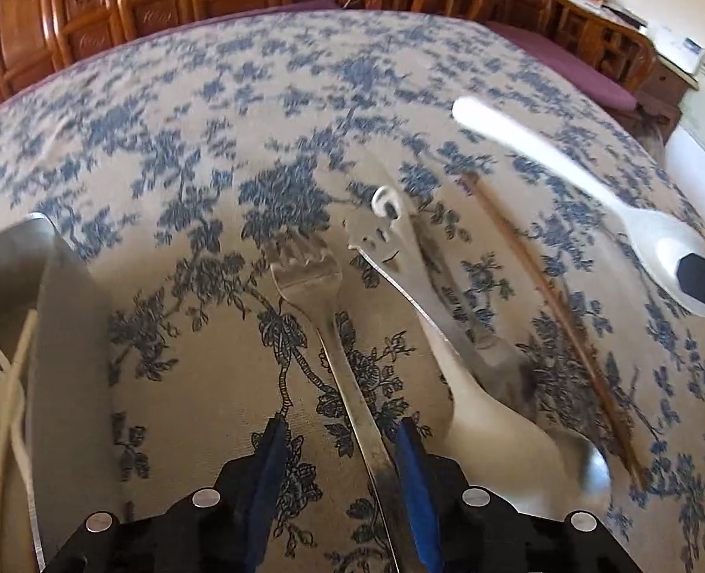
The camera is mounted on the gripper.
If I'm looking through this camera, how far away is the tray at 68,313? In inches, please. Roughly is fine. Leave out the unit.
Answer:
4
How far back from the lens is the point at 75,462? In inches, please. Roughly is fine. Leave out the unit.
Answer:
3
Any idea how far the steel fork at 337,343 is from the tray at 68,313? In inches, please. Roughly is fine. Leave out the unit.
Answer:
4
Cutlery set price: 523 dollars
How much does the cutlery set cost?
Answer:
523 dollars
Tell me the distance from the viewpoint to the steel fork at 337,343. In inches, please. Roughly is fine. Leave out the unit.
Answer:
6
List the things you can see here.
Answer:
A fork, spoons, other utensils, a brown stick, a grey container, a floral tablecloth, wooden chairs and the gripper's fingers.
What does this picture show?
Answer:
A gripper is poised over a table with a floral cloth, where several utensils are laid out beside a metallic-looking container.
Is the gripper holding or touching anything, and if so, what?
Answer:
It doesn't appear to be holding anything.
